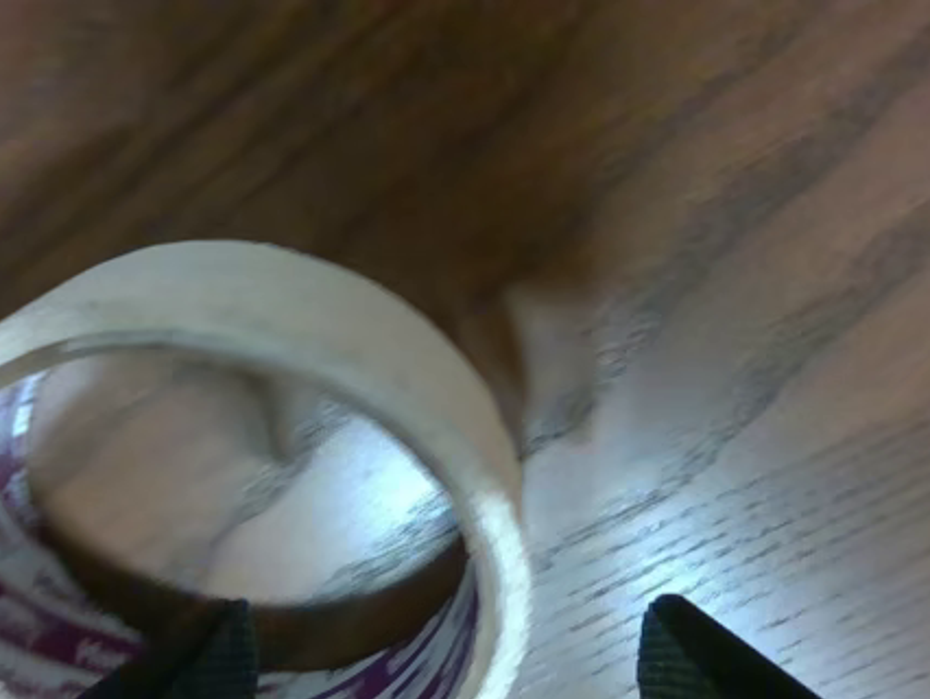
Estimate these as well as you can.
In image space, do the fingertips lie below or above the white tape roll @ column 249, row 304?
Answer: below
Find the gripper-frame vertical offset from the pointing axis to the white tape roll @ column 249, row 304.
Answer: 0.046 m up
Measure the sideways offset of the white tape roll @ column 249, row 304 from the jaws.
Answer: 0.022 m to the left
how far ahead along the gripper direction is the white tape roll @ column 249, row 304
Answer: 0.006 m
